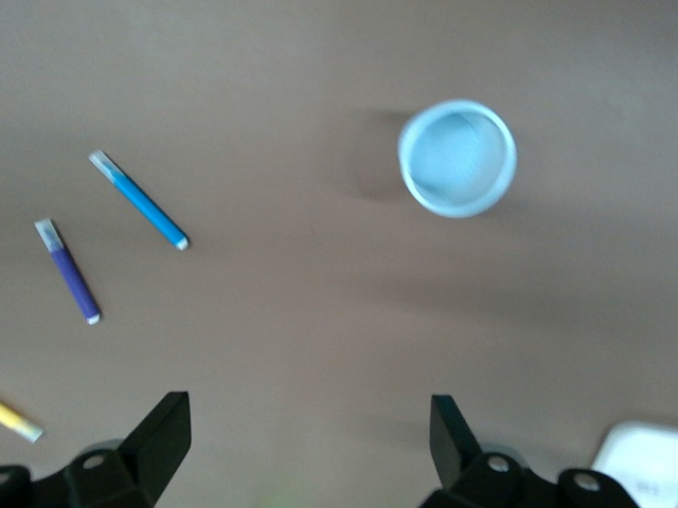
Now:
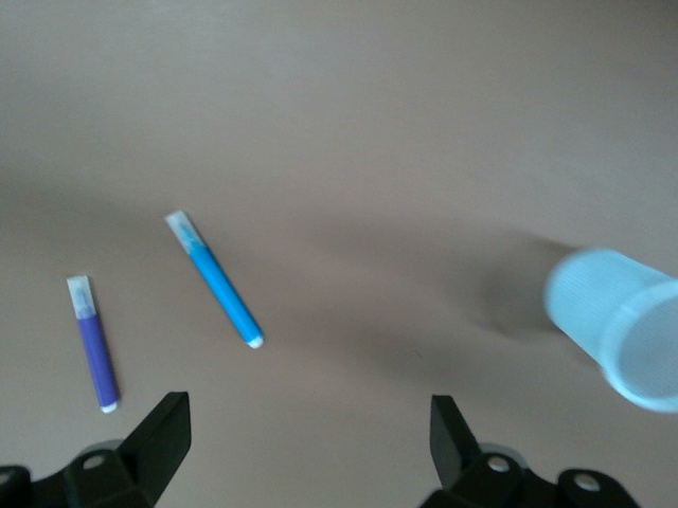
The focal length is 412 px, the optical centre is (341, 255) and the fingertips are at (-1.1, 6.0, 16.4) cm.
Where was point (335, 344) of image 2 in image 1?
[243, 234]
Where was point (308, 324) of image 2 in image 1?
[218, 221]
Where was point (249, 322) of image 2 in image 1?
[173, 229]
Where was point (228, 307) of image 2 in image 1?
[152, 219]
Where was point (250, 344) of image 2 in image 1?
[178, 246]
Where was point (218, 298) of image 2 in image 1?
[144, 214]
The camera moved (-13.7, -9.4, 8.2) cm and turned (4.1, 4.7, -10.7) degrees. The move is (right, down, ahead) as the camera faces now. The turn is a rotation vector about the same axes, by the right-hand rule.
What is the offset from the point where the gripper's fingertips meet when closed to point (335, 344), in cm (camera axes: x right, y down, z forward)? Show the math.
In image 1: (243, 234)
Lens distortion: small
Without the rotation = (243, 234) rotated by (-4.1, -4.7, 10.7) degrees = (210, 242)
Disparity in x = 210 - 335 = -125 px
Pixels from centre = 210 - 341 = -131 px
Depth = (focal length * move right - pixels from centre * move ahead) / disparity = (412 * (-13.7) - (-131) * 8.2) / (-125) = (-5644.4 - (-1074.2)) / (-125) = -4570.2 / (-125) = 36.6 cm
Right of the camera = (x - centre x) * depth / focal length = (335 - 341) * 36.6 / 412 = -0.5 cm
Down from the camera = (y - centre y) * depth / focal length = (344 - 255) * 36.6 / 412 = 7.9 cm
From the fingertips = (right, down, depth) - fingertips = (-0.5, 7.9, 36.6) - (-1.1, 6.0, 16.4) = (0.6, 1.9, 20.2) cm
Between the fingers? no
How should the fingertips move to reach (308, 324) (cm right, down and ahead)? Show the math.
In image 1: (218, 221)
Lens distortion: small
Without the rotation = (218, 221) rotated by (-4.1, -4.7, 10.7) degrees = (187, 224)
Disparity in x = 187 - 308 = -121 px
Pixels from centre = 187 - 341 = -154 px
Depth = (focal length * move right - pixels from centre * move ahead) / disparity = (412 * (-13.7) - (-154) * 8.2) / (-121) = (-5644.4 - (-1262.8)) / (-121) = -4381.6 / (-121) = 36.2 cm
Right of the camera = (x - centre x) * depth / focal length = (308 - 341) * 36.2 / 412 = -2.9 cm
Down from the camera = (y - centre y) * depth / focal length = (324 - 255) * 36.2 / 412 = 6.1 cm
From the fingertips = (right, down, depth) - fingertips = (-2.9, 6.1, 36.2) - (-1.1, 6.0, 16.4) = (-1.8, 0.1, 19.8) cm
Between the fingers? no
